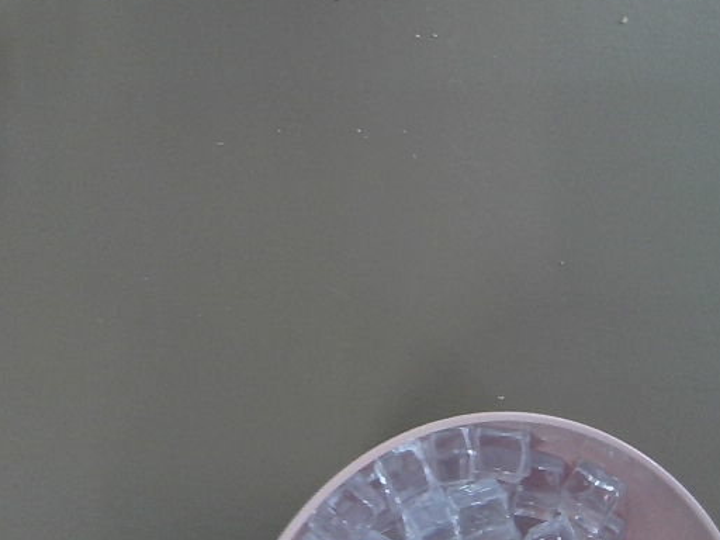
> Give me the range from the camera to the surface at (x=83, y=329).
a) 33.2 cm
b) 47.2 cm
a
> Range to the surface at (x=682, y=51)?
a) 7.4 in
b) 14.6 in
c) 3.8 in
b
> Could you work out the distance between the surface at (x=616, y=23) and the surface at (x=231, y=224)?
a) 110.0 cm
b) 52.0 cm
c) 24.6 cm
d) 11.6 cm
c
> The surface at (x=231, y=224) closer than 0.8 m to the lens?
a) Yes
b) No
a
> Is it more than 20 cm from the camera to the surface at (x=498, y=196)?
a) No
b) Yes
b
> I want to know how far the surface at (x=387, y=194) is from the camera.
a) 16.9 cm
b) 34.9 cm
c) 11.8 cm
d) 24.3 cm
b
